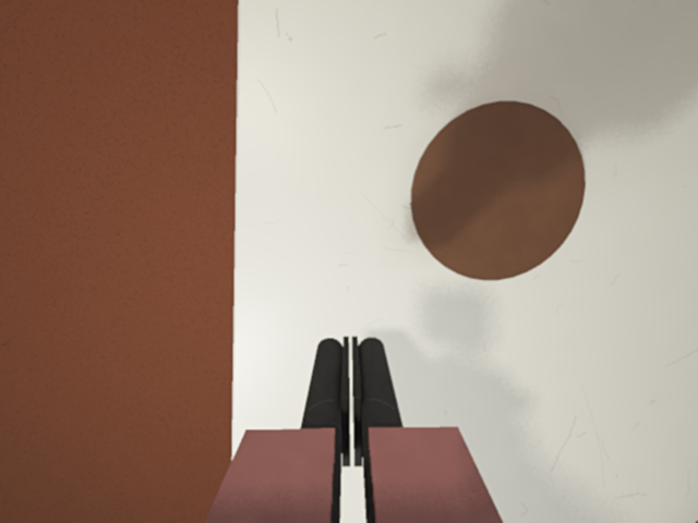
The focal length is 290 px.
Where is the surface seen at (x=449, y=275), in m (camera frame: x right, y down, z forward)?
(0.063, 0.008, 0.181)

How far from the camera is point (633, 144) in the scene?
0.554ft

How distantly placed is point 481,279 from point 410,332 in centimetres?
5.5

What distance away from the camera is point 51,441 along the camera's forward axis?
1020 millimetres

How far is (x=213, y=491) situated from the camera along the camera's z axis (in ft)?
3.55

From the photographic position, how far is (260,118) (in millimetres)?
160

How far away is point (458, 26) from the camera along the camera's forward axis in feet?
0.51

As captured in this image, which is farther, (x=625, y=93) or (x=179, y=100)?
(x=179, y=100)

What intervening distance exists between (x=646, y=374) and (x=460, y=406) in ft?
0.42

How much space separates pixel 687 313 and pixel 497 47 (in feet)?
0.69

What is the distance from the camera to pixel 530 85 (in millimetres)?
161

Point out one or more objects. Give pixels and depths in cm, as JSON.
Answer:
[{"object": "coaster", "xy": [497, 191], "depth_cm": 16.8}]

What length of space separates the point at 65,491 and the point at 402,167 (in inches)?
65.17

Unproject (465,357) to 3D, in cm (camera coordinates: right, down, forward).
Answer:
(7.7, 6.4, 19.3)

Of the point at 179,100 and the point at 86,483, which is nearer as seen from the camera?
the point at 179,100

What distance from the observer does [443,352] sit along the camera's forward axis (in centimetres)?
19.1

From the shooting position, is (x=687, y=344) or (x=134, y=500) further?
(x=134, y=500)

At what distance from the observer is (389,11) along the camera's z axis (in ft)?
0.50
